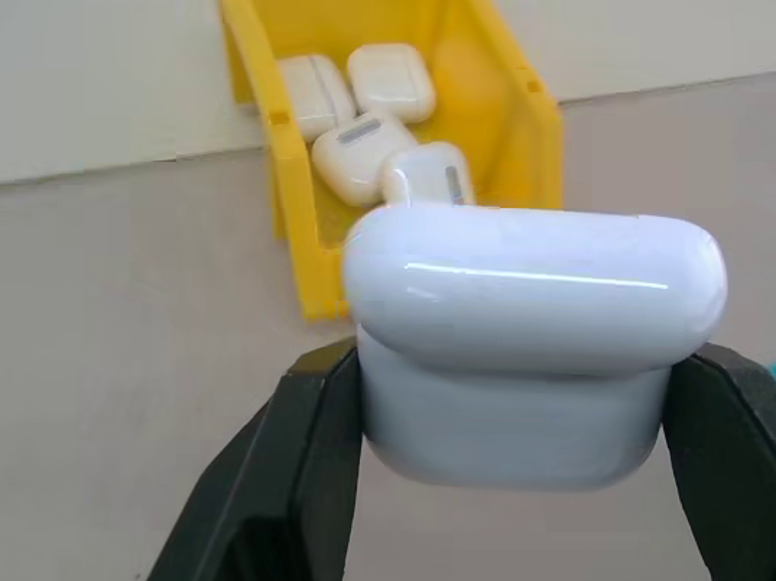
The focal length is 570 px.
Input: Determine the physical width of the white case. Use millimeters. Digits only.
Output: 46
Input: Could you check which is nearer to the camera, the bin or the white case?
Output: white case
